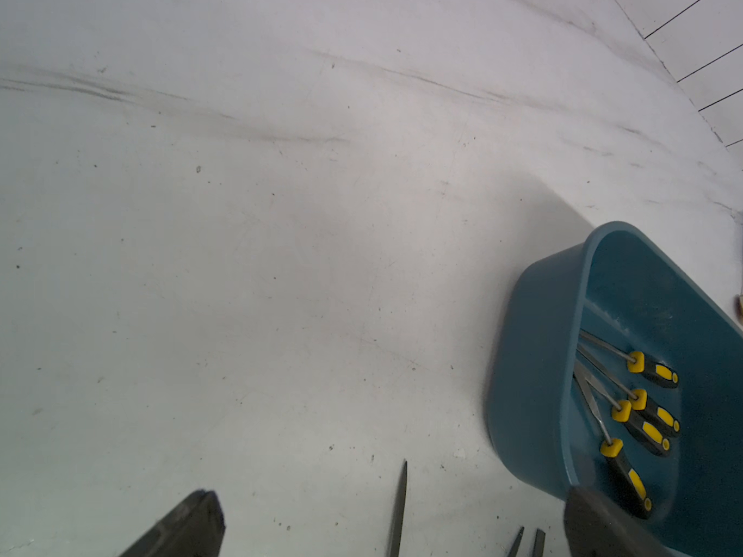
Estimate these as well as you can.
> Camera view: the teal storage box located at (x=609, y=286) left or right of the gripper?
right
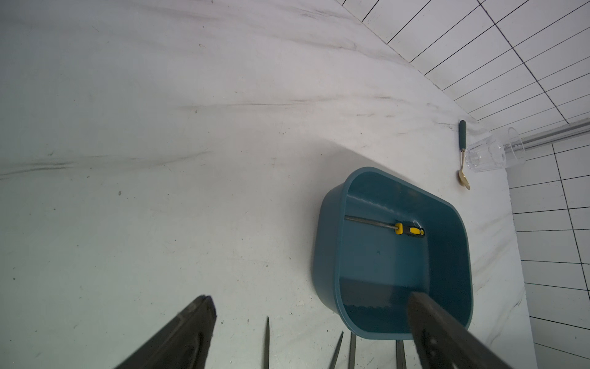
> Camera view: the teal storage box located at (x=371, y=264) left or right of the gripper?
right
